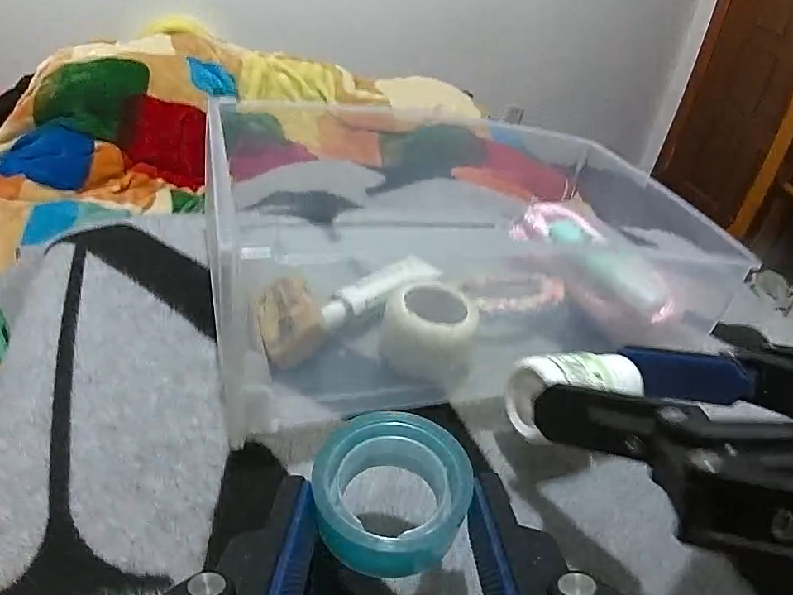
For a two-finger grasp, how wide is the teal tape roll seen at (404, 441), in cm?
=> About 3.7 centimeters.
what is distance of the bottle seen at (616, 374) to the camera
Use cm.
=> Maybe 16.9 centimeters.
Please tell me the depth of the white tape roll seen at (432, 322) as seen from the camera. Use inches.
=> Roughly 6.4 inches.
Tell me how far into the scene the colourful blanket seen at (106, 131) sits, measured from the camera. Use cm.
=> It's 51.7 centimeters away.
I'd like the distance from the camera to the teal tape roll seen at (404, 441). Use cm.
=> It's roughly 12.7 centimeters from the lens.
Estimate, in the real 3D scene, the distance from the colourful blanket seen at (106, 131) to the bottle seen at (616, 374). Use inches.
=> Best guess: 24.9 inches.
